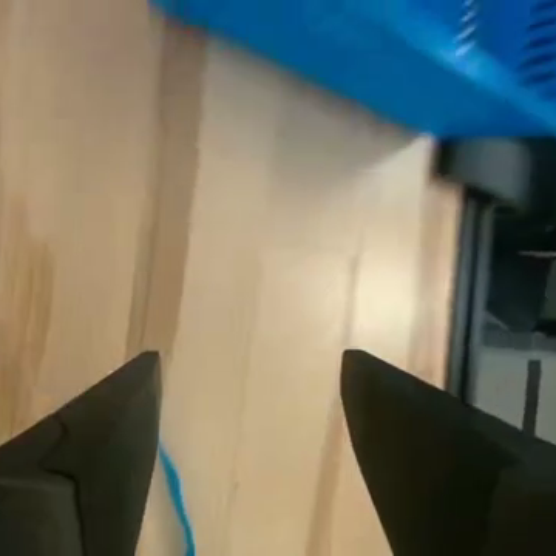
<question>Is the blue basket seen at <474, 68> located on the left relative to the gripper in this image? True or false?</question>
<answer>False</answer>
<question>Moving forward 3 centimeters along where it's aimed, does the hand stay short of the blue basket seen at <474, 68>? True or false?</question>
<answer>True</answer>
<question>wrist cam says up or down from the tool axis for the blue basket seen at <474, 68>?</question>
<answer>Up</answer>
